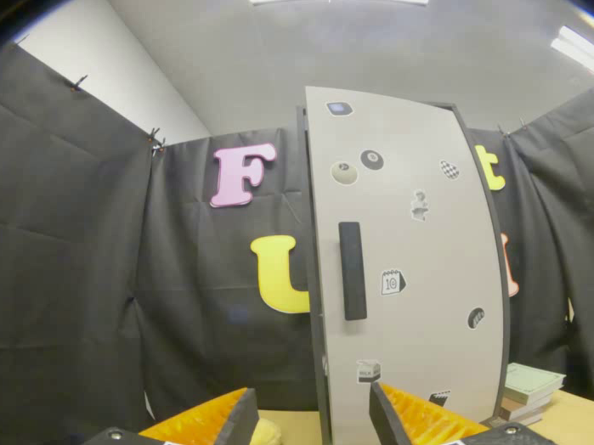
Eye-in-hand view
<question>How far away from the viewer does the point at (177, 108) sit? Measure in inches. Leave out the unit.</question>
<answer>83.0</answer>
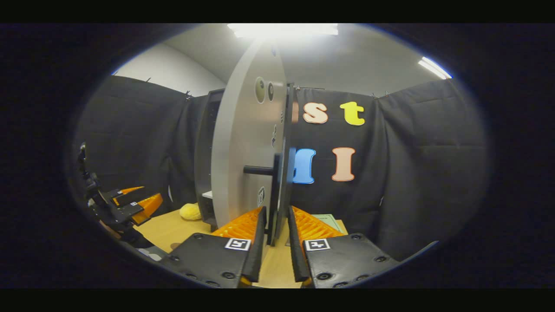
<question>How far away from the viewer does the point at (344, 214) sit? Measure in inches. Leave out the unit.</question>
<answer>35.4</answer>
